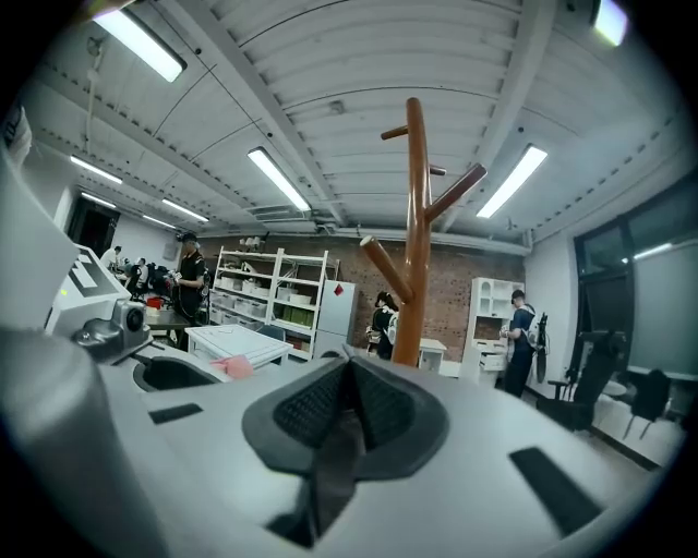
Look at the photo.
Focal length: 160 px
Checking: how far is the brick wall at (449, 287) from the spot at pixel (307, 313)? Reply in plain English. Close to 2.55 m.
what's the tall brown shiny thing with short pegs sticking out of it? it looks like a wooden coat rack.
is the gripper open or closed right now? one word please closed
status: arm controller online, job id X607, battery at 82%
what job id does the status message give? the job id is X607.
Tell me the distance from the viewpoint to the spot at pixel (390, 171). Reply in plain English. Roughly 1.73 m from the viewpoint.
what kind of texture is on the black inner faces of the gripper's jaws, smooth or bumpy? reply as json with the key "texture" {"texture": "bumpy"}
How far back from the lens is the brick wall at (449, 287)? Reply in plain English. Maybe 2.63 m.
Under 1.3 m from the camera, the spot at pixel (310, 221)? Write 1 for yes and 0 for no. 0
